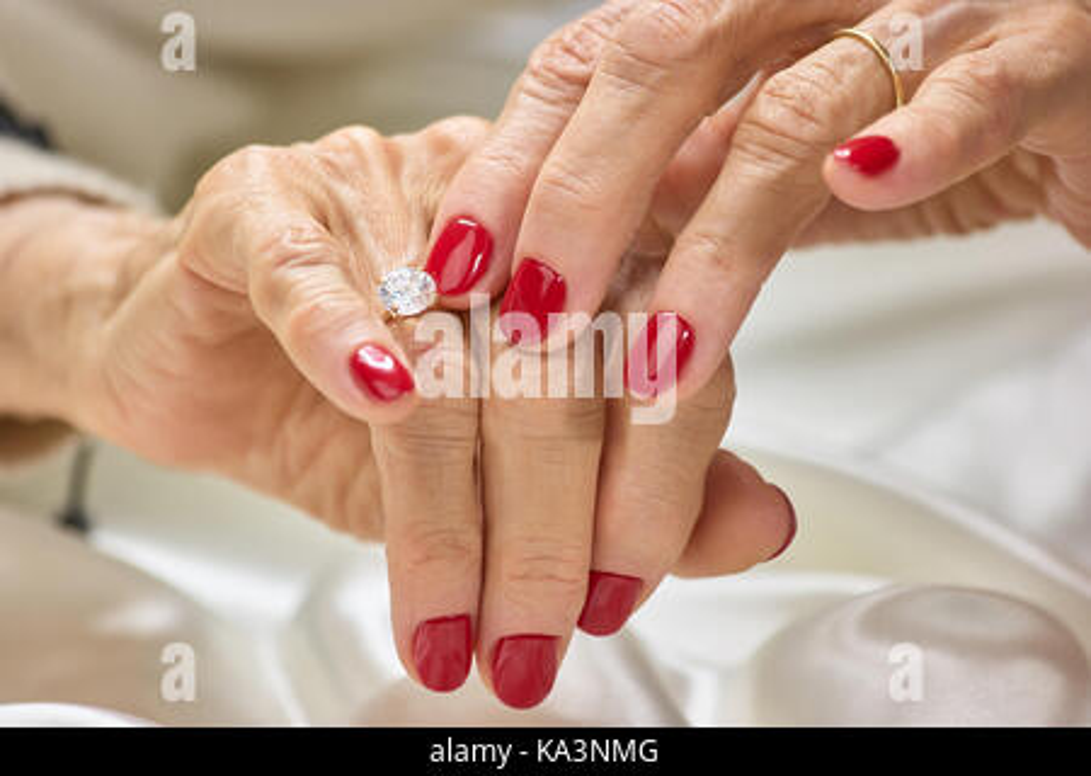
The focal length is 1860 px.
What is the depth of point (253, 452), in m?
0.377
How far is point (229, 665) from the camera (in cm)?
36.7
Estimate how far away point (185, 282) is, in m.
0.336
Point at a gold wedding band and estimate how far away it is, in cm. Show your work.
Position in the image: (878, 54)
Opposite edges: (849, 27), (903, 103)
Span in the image = sqrt((903 - 849)**2 + (103 - 27)**2) = 93 px
Physical span ~ 1.5 cm
Depth = focal length * physical span / span in the image = 1860 * 1.5 / 93 = 30.0 cm
